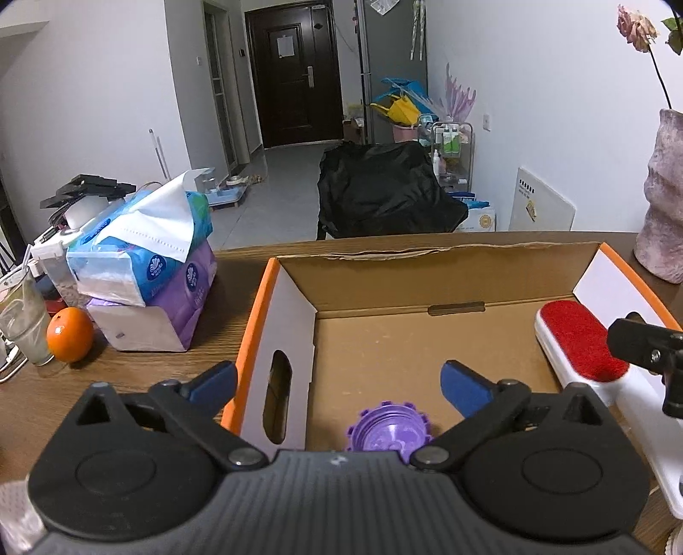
Range to the tabletop at pixel 128,372? A rough figure will do.
Answer: ~256 mm
Which is at less depth: the wood stand tissue packs at pixel 145,252 or the purple ridged cap at pixel 391,431?
Answer: the purple ridged cap
Checking: how far is the surface at 203,59 from my camera right now? A rough figure will do.
Answer: ~2250 mm
